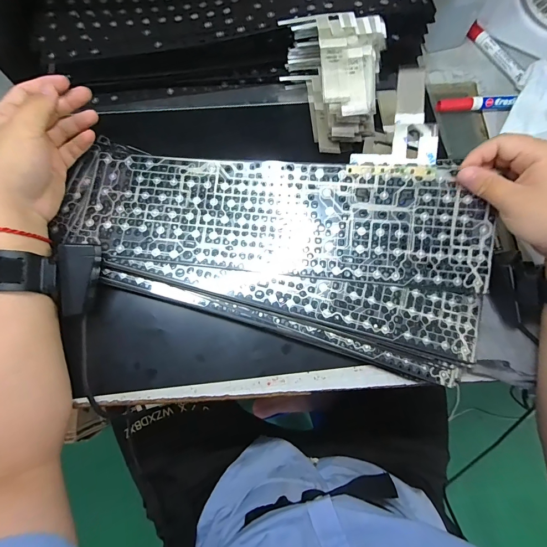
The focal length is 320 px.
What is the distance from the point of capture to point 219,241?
0.339 metres

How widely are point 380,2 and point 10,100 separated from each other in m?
0.396

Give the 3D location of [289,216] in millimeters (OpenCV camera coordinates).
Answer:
(18, -62, 340)

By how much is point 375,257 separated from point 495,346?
15.8 centimetres

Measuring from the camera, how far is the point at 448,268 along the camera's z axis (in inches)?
12.76

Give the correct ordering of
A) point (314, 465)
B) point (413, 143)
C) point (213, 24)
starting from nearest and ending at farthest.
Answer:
1. point (413, 143)
2. point (213, 24)
3. point (314, 465)

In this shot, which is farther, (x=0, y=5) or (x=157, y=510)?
(x=157, y=510)

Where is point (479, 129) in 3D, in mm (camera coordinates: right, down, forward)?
(276, -193, 423)

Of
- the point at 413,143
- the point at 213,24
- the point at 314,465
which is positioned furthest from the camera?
the point at 314,465

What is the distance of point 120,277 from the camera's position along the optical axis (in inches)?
13.38

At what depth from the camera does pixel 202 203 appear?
0.348 meters

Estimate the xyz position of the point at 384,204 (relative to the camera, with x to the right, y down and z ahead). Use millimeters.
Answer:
(116, -72, 330)

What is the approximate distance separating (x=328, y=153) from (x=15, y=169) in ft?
1.031

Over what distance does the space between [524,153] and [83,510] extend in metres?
0.753

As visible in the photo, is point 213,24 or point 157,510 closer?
point 213,24

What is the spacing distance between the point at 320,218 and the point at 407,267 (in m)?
0.104

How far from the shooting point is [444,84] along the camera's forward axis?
17.33 inches

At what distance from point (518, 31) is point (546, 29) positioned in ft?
0.104

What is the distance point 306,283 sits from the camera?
329mm

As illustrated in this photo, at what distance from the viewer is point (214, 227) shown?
0.342 meters

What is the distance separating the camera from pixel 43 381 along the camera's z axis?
0.293 m

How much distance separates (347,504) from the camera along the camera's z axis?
0.358 metres

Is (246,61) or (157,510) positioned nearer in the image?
(246,61)
